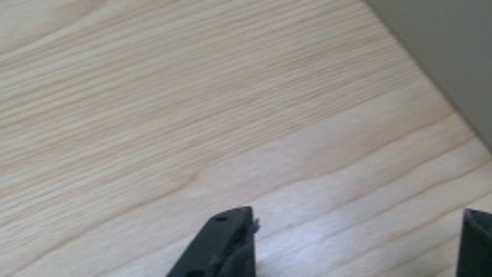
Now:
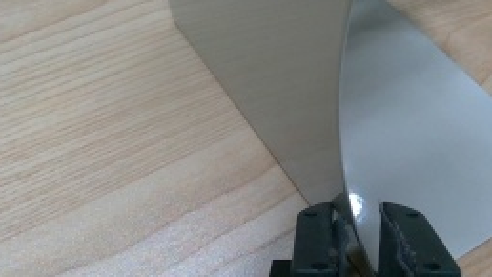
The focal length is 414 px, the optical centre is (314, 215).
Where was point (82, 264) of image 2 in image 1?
[309, 177]
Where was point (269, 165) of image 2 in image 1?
[452, 110]
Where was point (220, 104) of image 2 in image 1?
[401, 52]
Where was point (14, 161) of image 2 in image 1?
[236, 89]
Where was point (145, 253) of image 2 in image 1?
[360, 172]
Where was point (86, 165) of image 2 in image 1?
[297, 96]
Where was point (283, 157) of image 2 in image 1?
[474, 100]
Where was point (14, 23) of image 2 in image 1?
out of view
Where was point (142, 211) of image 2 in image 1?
[350, 138]
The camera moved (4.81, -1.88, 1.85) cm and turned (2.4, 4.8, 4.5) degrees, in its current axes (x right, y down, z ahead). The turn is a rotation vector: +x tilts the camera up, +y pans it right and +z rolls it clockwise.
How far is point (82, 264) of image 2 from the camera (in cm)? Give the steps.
Same point in image 1: (309, 177)
Lens distortion: small
Without the rotation = (309, 177) rotated by (-2.4, -4.8, -4.5) degrees = (272, 196)
Shift in x = 272 - 82 = 190 px
Pixels from centre = 272 - 314 = -42 px
Depth = (focal length × move right - pixels from centre × move ahead) / shift = (414 × 4.81 - (-42) × 1.85) / 190 = (1991.34 - (-77.7)) / 190 = 2069.04 / 190 = 10.9 cm
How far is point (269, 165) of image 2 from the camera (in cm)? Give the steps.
Same point in image 1: (452, 110)
Lens distortion: small
Without the rotation = (452, 110) rotated by (-2.4, -4.8, -4.5) degrees = (406, 122)
Shift in x = 406 - 269 = 137 px
Pixels from centre = 406 - 314 = 92 px
Depth = (focal length × move right - pixels from centre × move ahead) / shift = (414 × 4.81 - 92 × 1.85) / 137 = (1991.34 - 170.2) / 137 = 1821.14 / 137 = 13.3 cm
